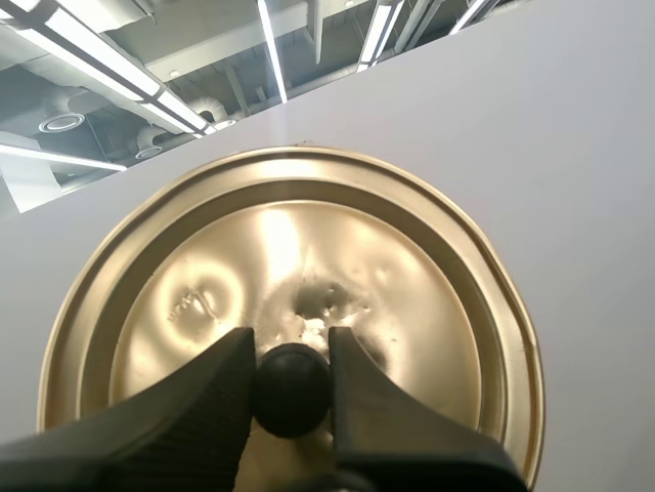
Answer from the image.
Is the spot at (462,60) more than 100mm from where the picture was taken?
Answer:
yes
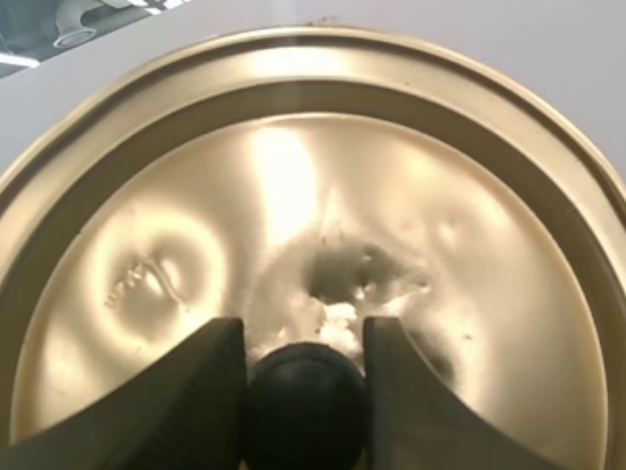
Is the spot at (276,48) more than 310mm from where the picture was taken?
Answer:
no
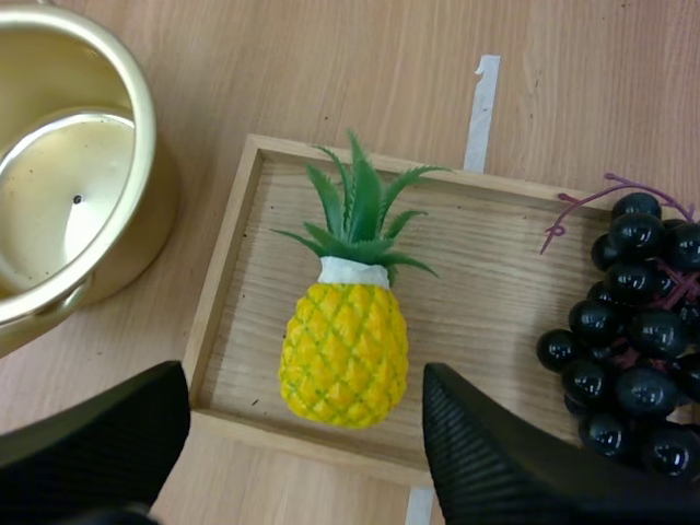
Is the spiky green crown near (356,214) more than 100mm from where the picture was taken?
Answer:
yes
